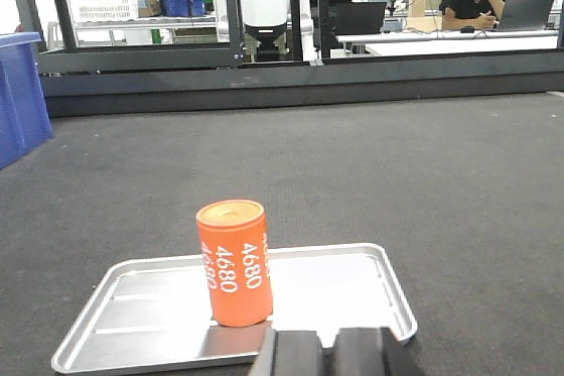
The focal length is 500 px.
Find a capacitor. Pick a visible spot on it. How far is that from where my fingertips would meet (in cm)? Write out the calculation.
Where the fingertips would meet: at (323, 348), depth ~ 12.0 cm
Capacitor: at (234, 263), depth ~ 33.8 cm
Forward = object depth - fingertip depth = 33.8 - 12.0 = 21.8 cm
Right of the fingertips ~ -6.0 cm
Down from the fingertips ~ -0.3 cm
Distance = sqrt(forward**2 + right**2 + down**2) = sqrt(21.8**2 + (-6.0)**2 + (-0.3)**2) = 22.6 cm
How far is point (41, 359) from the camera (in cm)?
33.8
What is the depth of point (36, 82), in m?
0.830
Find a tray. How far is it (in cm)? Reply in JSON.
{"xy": [152, 323], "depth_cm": 36.5}
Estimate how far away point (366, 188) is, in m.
0.618
